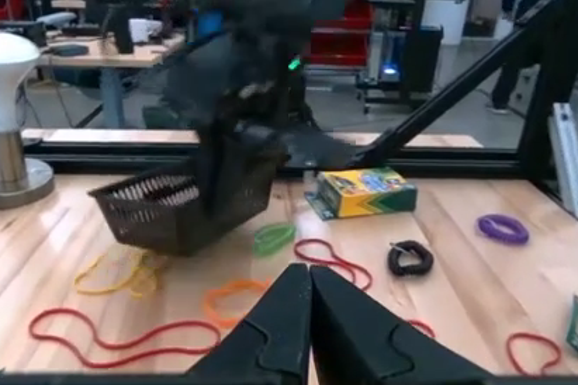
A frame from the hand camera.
<question>The length of the crayon box near column 370, row 191 is what, in inches?</question>
<answer>About 4.9 inches.</answer>
<question>Which is the more distant of the black basket and the crayon box near column 370, row 191?</question>
<answer>The crayon box.</answer>
